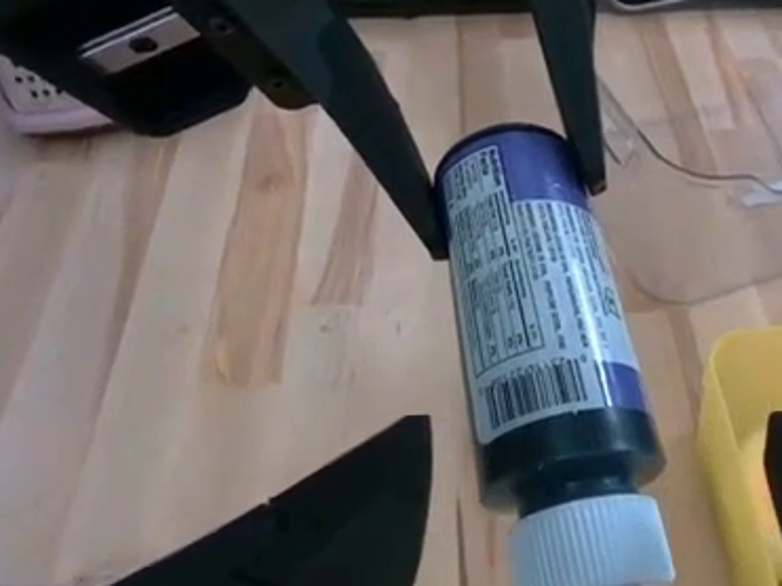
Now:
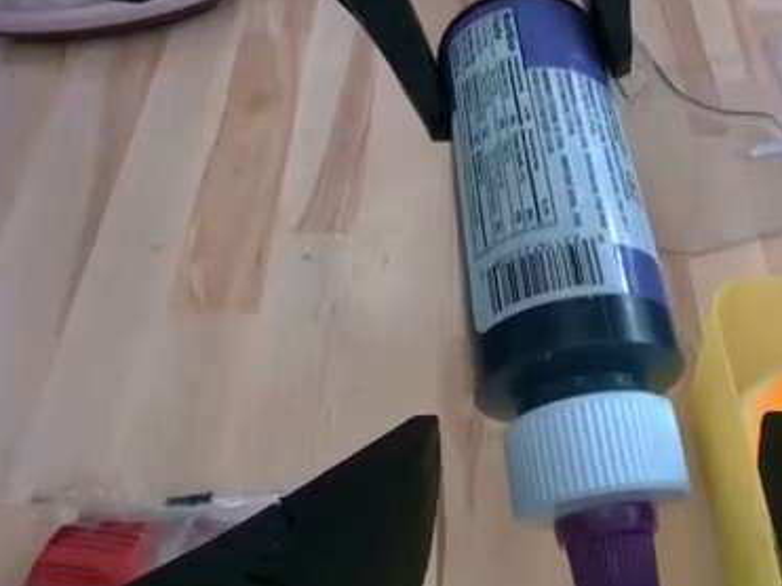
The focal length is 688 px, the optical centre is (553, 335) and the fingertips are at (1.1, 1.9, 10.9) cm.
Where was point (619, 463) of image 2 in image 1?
[610, 560]
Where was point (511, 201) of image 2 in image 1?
[503, 326]
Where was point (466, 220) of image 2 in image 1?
[465, 337]
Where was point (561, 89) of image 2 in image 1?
[543, 219]
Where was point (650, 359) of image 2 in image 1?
[634, 462]
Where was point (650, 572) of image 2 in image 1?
out of view
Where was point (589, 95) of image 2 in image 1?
[568, 221]
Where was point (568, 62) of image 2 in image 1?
[548, 192]
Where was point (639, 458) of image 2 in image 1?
[628, 555]
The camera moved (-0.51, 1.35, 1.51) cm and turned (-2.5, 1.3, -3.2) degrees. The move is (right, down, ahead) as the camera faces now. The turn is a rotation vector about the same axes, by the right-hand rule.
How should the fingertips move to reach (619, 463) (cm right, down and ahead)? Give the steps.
Match in image 1: (610, 560)
Lens distortion: small
With the camera's turn undone = (610, 560) rotated by (2.5, -1.3, 3.2) degrees = (582, 529)
Parallax in y = 529 - 463 = 66 px
Pixels from centre = 529 - 335 = 194 px
Depth = (focal length × move down - pixels from centre × move ahead) / parallax = (688 × 1.35 - 194 × 1.51) / 66 = (928.8 - 292.94) / 66 = 635.86 / 66 = 9.6 cm
Right of the camera = (x - centre x) × depth / focal length = (619 - 553) × 9.6 / 688 = 0.9 cm
Down from the camera = (y - centre y) × depth / focal length = (463 - 335) × 9.6 / 688 = 1.8 cm
From the fingertips = (right, down, depth) - fingertips = (0.9, 1.8, 9.6) - (1.1, 1.9, 10.9) = (-0.2, -0.1, -1.3) cm
Between the fingers? yes
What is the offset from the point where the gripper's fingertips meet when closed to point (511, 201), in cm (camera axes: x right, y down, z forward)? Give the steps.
Match in image 1: (503, 326)
Lens distortion: small
With the camera's turn undone = (503, 326) rotated by (2.5, -1.3, 3.2) degrees = (489, 293)
Parallax in y = 293 - 201 = 92 px
Pixels from centre = 293 - 335 = -42 px
Depth = (focal length × move down - pixels from centre × move ahead) / parallax = (688 × 1.35 - (-42) × 1.51) / 92 = (928.8 - (-63.42)) / 92 = 992.22 / 92 = 10.8 cm
Right of the camera = (x - centre x) × depth / focal length = (511 - 553) × 10.8 / 688 = -0.7 cm
Down from the camera = (y - centre y) × depth / focal length = (201 - 335) × 10.8 / 688 = -2.1 cm
From the fingertips = (right, down, depth) - fingertips = (-0.7, -2.1, 10.8) - (1.1, 1.9, 10.9) = (-1.8, -4.0, -0.1) cm
Between the fingers? no
